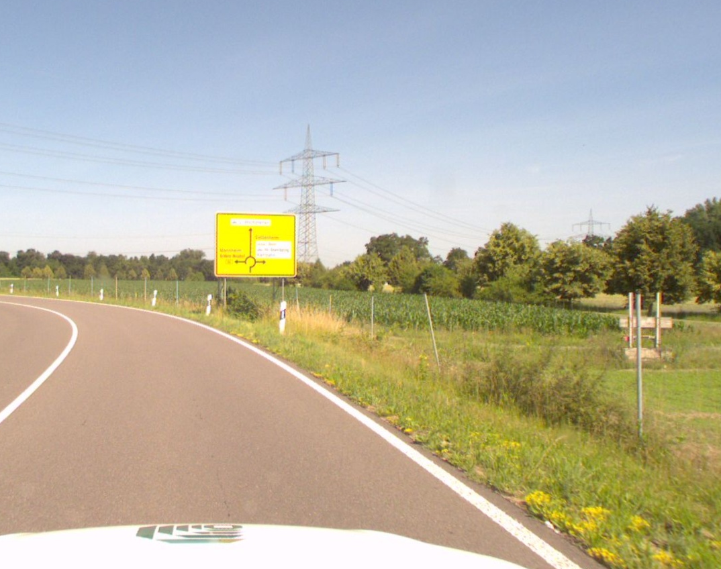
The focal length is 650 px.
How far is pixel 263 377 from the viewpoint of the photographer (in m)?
10.3

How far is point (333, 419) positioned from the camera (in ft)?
24.4

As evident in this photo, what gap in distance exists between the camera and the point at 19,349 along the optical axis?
46.4 feet

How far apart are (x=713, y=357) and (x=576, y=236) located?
32810 mm

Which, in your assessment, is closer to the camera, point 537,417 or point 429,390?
point 537,417

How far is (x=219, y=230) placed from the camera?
2615 cm

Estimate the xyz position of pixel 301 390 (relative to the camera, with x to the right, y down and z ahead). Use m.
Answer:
(-0.91, 1.45, 9.20)

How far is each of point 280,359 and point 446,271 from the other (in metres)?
64.1

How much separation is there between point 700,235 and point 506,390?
1643 inches

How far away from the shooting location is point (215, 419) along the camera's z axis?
706 cm

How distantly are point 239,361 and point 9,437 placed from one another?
640 cm

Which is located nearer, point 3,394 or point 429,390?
point 3,394

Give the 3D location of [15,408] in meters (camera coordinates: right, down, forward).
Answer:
(-4.25, 1.54, 7.28)

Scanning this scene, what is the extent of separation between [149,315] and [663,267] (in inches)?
1269

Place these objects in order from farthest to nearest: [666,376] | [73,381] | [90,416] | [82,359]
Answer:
[666,376] > [82,359] > [73,381] > [90,416]

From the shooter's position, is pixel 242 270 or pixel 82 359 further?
pixel 242 270

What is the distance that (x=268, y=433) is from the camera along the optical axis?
659 centimetres

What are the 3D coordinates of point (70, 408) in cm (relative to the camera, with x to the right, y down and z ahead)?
(-354, 152, 737)

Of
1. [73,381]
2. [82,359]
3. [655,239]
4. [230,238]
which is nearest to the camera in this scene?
[73,381]

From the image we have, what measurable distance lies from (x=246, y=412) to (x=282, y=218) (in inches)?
802

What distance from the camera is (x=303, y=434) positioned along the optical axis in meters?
6.58

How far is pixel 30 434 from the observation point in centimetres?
603

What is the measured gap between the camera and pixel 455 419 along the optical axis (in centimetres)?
762
